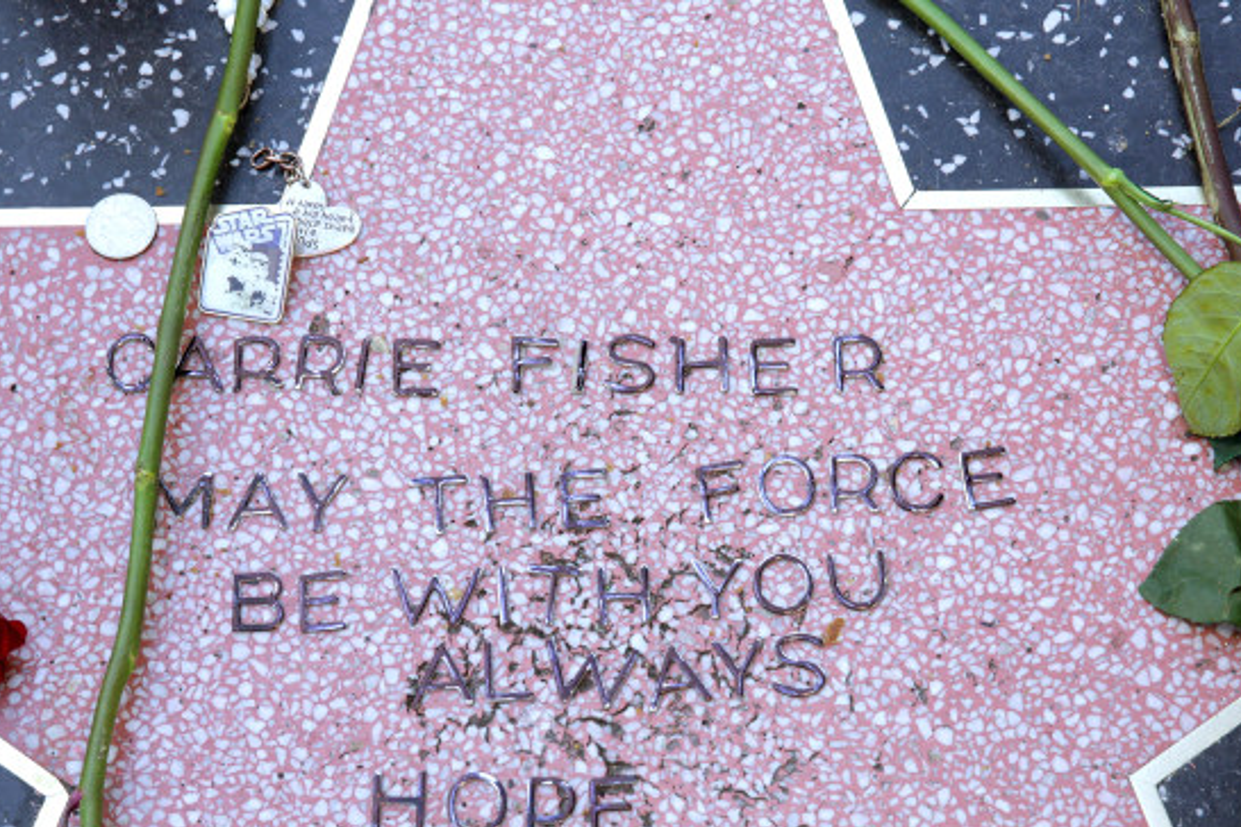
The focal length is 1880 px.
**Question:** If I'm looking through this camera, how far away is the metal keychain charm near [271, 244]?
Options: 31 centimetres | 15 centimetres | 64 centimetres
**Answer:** 64 centimetres

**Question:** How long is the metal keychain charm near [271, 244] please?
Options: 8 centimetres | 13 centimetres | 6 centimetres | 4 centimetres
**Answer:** 6 centimetres

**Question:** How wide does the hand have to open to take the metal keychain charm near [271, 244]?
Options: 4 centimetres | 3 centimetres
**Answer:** 3 centimetres

